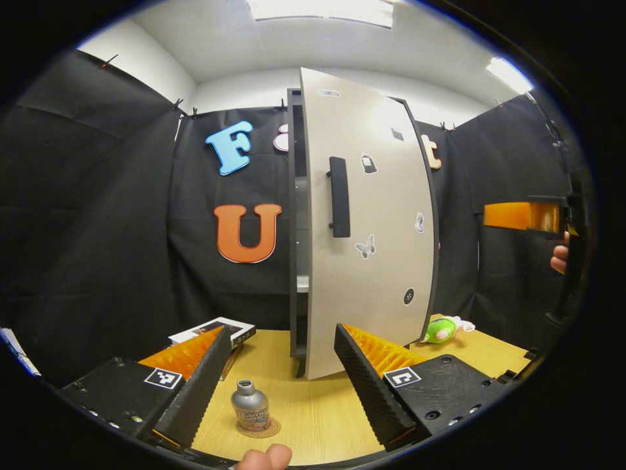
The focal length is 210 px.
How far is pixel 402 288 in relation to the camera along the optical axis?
0.395 meters

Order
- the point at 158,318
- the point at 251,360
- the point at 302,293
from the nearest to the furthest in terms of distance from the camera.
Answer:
the point at 302,293
the point at 251,360
the point at 158,318

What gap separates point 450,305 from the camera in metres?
0.921

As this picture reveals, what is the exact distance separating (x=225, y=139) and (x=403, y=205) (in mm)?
963

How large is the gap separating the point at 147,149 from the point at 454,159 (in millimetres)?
1712

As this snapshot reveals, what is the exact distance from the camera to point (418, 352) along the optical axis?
528 mm

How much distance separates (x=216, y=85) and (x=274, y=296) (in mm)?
1717

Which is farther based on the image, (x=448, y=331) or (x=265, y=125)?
(x=265, y=125)

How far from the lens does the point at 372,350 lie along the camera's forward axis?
10.2 centimetres

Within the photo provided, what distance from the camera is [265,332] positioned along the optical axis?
76.8 cm

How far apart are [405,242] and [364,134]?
25.8 centimetres

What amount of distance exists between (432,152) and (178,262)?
5.093 feet

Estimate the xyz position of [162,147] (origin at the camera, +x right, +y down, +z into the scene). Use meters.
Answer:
(-0.712, -0.494, 0.728)

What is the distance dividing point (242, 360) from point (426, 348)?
62.0 centimetres

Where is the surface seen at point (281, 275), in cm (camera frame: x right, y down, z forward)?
(-12.8, 19.1, 83.3)

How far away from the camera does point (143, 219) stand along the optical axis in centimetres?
65.6

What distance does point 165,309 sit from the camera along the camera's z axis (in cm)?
69.4

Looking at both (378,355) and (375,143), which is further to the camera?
(375,143)

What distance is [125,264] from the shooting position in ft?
1.846

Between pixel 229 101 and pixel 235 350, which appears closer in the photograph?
pixel 235 350

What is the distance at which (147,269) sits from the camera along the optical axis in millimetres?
653

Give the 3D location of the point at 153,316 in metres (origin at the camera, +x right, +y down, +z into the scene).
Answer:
(-0.670, 0.401, 0.635)

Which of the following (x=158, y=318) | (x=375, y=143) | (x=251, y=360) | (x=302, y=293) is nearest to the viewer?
(x=375, y=143)
